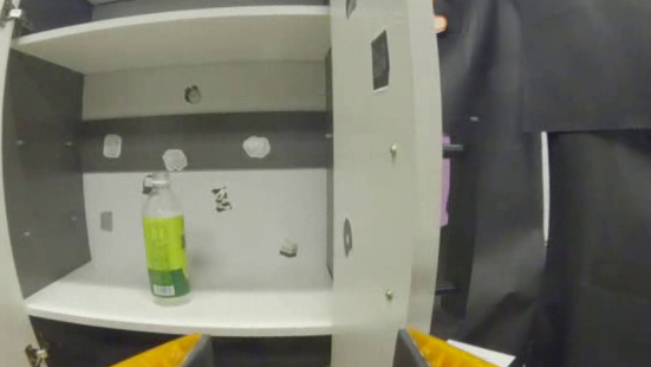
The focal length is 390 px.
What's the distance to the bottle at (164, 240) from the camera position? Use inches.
20.1 inches
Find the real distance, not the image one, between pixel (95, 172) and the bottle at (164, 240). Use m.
0.286 meters
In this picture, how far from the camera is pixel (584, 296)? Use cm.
82.9 centimeters
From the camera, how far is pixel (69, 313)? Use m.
0.415 meters
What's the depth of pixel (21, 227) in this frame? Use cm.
42.5 centimeters
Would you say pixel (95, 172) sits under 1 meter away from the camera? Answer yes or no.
yes
